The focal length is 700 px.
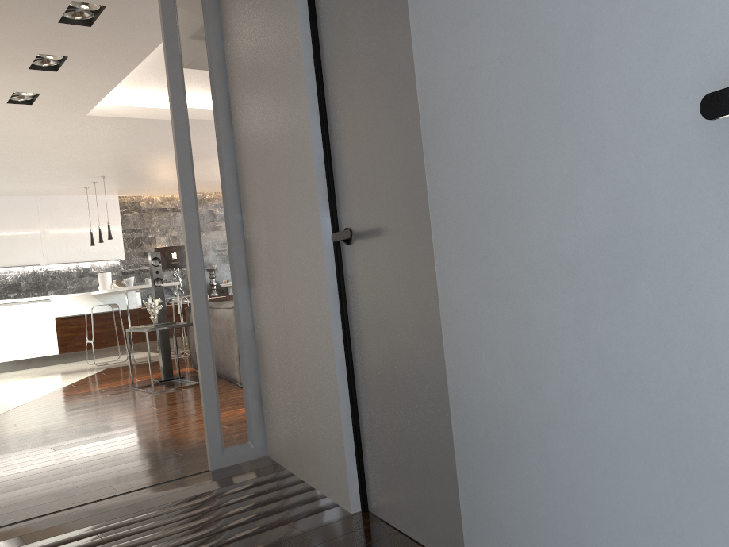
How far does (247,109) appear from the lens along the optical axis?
126 inches

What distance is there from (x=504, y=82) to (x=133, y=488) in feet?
8.95

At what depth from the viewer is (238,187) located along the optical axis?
3482 millimetres

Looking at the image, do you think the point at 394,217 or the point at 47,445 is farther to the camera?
the point at 47,445

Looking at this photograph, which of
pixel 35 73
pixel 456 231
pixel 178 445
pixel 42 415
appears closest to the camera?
pixel 456 231

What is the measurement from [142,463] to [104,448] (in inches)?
23.6

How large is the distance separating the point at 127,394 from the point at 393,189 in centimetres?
501

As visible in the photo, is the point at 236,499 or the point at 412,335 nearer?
the point at 412,335

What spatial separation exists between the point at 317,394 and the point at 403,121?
118cm

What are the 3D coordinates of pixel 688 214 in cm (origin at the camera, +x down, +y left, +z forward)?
(-7, -39, 79)

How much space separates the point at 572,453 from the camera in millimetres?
1035

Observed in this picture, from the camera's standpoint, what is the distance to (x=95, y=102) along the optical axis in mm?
6138

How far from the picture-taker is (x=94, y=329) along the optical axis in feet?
35.7

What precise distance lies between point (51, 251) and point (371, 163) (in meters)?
9.95

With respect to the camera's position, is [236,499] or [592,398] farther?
[236,499]

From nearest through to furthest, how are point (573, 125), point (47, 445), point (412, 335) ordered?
point (573, 125)
point (412, 335)
point (47, 445)

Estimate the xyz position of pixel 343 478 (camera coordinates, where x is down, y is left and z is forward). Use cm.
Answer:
(73, 7, 251)

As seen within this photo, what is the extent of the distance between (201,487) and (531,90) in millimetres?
2530

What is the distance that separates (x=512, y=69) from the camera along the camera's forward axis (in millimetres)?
1082

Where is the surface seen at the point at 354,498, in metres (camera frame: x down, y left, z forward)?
(0.79, 0.03, 2.47)

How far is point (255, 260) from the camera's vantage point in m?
3.33

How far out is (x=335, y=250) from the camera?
2.47 meters

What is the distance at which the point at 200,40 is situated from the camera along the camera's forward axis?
3.44 metres
